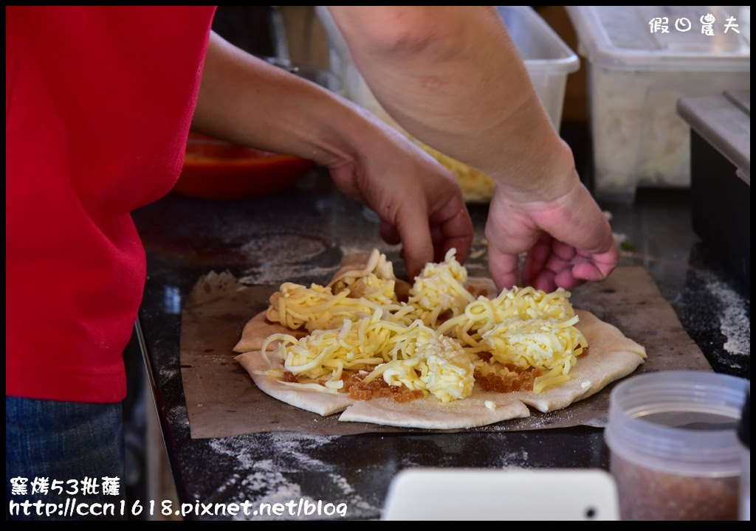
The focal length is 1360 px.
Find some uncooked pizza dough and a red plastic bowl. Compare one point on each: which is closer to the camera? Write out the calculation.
Uncooked pizza dough: at (431, 408), depth: about 101.2 cm
Red plastic bowl: at (235, 170), depth: about 141.8 cm
Depths: 101.2 < 141.8
Closer: uncooked pizza dough
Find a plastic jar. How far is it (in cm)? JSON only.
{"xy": [676, 445], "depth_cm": 77.0}
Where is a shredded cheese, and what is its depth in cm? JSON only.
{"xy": [421, 331], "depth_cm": 107.2}
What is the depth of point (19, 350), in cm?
92.9
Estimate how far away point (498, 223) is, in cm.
111.9
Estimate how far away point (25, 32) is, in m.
0.864
